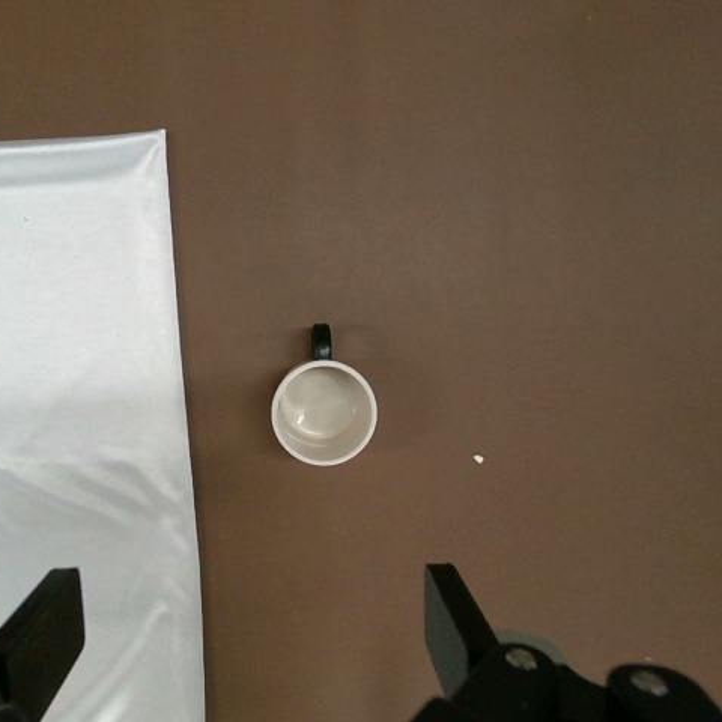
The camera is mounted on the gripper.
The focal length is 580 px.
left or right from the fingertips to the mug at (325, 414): right
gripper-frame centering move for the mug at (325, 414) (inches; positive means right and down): (2, 2)
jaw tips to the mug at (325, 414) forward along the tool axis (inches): 17
